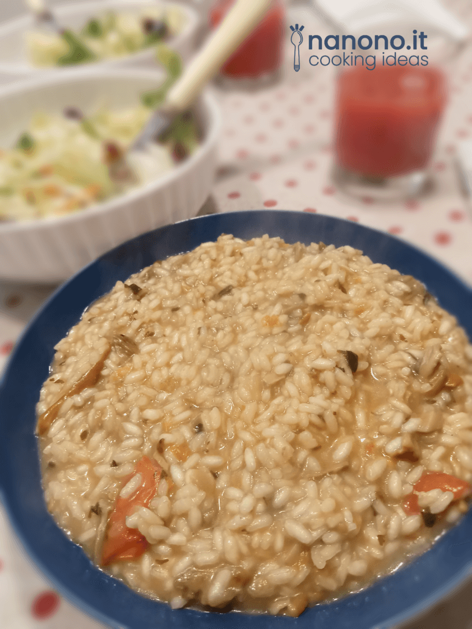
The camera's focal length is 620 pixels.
From the viewpoint of this photo, the surface at (89, 302) is 0.298 meters away.
The camera sees the mushroom piece at pixel (72, 392) at a depth of 0.264 meters.
Between the glass of red juice at pixel (386, 129) and the tomato piece at pixel (126, 507), the object deeper in the scene is the glass of red juice.
Looking at the surface at (452, 125) and the surface at (461, 252), the one further back is the surface at (452, 125).
The z-distance from the camera to the surface at (382, 421) is 0.245 meters.
The distance separating the tomato piece at pixel (126, 507) and the mushroom piece at pixel (72, 392) is roughly 0.055 meters.
